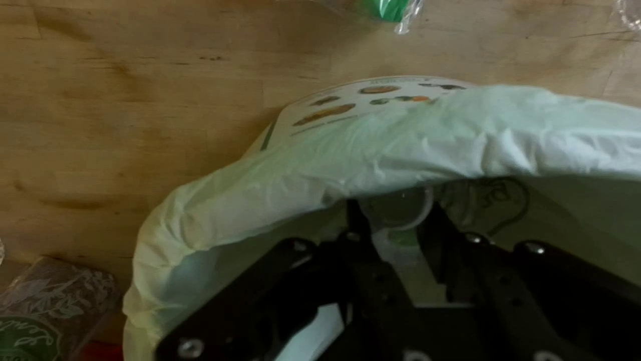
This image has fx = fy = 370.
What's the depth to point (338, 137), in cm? About 12.4 centimeters
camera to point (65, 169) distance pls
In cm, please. About 34.0 centimeters
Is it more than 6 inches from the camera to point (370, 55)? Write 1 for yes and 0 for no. 1
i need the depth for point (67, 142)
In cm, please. About 32.8 centimeters
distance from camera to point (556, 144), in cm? About 11.2 centimeters
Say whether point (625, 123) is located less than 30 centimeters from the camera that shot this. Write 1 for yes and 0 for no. 1
